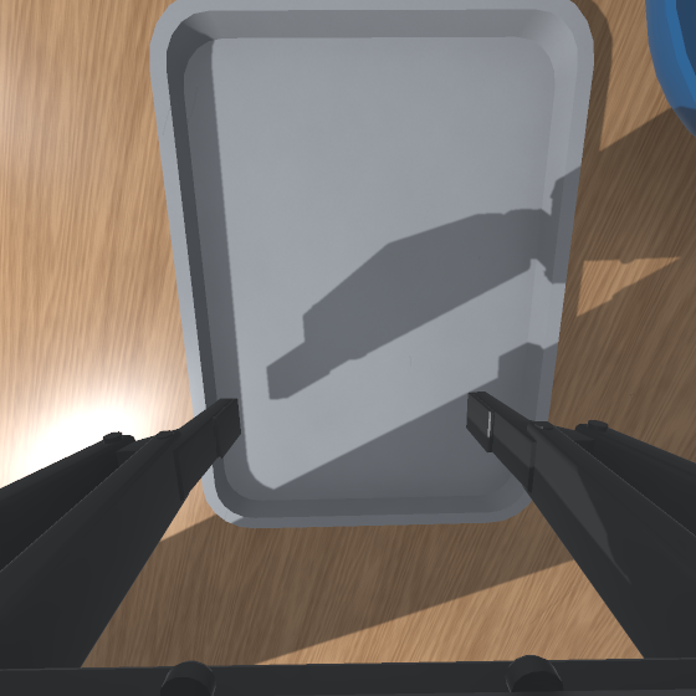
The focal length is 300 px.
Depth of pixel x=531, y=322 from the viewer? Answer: 5.3 in
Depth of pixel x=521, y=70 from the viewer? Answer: 4.6 in
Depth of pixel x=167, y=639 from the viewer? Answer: 6.8 in
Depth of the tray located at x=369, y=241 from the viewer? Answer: 5.1 in
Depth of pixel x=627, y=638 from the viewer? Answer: 7.0 in
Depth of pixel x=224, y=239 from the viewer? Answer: 5.0 in
